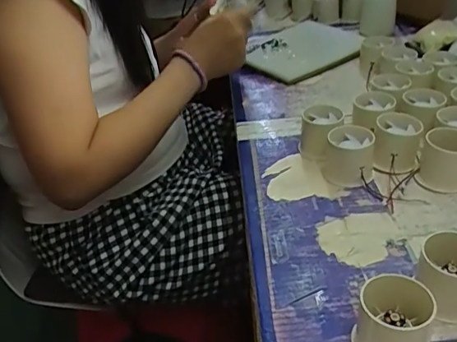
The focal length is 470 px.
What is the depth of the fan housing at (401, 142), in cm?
54.2
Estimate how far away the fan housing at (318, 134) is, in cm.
57.5
